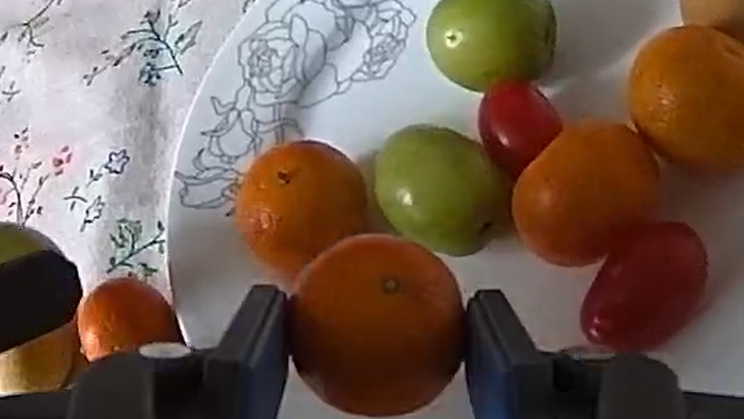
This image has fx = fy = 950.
Question: If you average the pixel positions of the tangerine located at (126,314) and the orange fruit located at (591,183), is the result to the right or left of the tangerine located at (126,314)?
Answer: right

Question: If we want the orange fruit located at (591,183) and the tangerine located at (126,314) less likely to touch, which way should the tangerine located at (126,314) be nudged sideways in the picture, left or right?
Answer: left

Question: If your eyes travel up the frame, which of the tangerine located at (126,314) or the orange fruit located at (591,183) is the final one they meet?
Answer: the orange fruit

